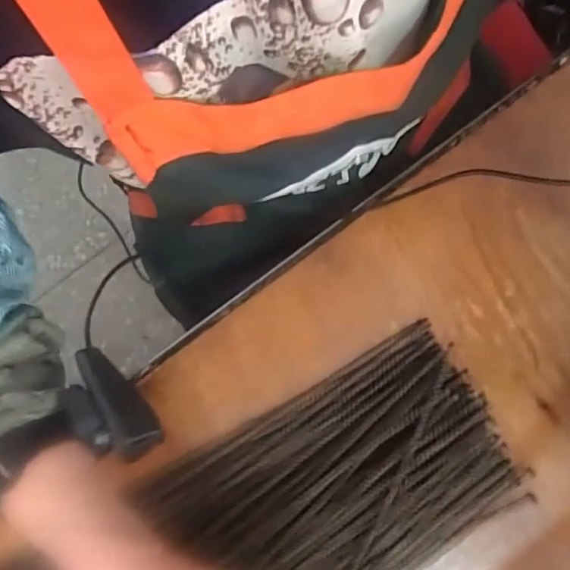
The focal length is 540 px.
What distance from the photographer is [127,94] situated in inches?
9.14

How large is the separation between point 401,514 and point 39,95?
1.053 feet

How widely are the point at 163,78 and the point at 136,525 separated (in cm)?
22.1

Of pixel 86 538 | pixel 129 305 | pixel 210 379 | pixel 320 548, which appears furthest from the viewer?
pixel 129 305

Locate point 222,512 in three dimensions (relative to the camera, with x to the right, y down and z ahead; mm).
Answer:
(-42, 153, 365)

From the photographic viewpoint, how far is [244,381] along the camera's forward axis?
394mm

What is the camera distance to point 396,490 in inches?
14.10

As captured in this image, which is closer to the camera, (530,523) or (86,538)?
(86,538)

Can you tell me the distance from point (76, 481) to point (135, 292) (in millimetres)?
848

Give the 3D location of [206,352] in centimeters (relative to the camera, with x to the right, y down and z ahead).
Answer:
(-5.8, 4.9, 40.0)

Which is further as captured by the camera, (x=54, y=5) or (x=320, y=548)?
(x=320, y=548)

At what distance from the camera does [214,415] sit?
38.8 cm

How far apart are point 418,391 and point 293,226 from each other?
0.184 m

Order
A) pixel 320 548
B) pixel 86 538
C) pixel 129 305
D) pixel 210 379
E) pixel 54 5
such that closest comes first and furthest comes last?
pixel 54 5 → pixel 86 538 → pixel 320 548 → pixel 210 379 → pixel 129 305

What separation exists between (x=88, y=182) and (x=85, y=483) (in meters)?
0.953

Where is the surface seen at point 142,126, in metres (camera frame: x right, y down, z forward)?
(-0.066, -0.073, 0.250)

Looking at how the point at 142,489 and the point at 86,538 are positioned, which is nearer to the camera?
the point at 86,538

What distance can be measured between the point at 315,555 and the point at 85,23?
330 mm

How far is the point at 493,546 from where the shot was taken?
38.4cm

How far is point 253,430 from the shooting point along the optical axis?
383 mm

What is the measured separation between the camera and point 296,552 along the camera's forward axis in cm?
35.8

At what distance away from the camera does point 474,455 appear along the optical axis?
36.7 cm

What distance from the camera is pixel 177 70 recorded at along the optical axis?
0.231 meters
